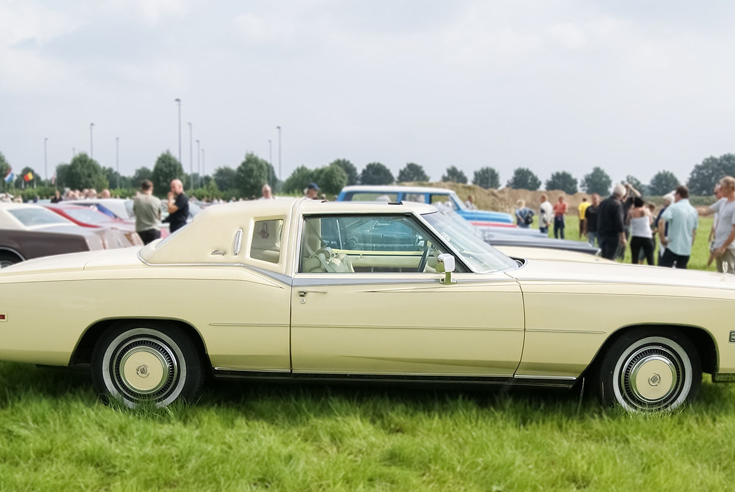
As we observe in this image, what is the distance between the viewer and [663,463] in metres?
3.41

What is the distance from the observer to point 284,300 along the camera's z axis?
3.99 meters

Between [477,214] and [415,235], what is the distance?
1062 cm

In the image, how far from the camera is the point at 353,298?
13.0ft

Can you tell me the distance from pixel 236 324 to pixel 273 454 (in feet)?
2.84

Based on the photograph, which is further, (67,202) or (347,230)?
(67,202)

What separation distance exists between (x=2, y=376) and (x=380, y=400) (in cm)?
272

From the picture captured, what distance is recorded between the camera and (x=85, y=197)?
81.9 feet

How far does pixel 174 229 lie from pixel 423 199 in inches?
210

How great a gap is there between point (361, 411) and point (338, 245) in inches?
44.5

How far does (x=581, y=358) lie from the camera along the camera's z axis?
13.1ft

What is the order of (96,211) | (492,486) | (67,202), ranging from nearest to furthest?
(492,486) < (96,211) < (67,202)

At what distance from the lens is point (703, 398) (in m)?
4.43

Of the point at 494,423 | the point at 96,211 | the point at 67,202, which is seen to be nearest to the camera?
the point at 494,423

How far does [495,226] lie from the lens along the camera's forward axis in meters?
13.6

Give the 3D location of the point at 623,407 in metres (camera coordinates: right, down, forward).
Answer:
(1.54, 0.97, 4.05)

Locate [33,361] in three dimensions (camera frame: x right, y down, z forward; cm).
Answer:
(-203, 70, 410)

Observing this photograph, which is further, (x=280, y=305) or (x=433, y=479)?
(x=280, y=305)

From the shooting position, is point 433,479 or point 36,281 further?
point 36,281

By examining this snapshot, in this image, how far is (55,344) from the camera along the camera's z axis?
4.04m

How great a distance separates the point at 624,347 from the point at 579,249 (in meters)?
5.24

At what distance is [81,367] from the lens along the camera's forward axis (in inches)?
169

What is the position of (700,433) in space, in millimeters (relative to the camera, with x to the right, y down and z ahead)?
(1892, 1062, 3816)
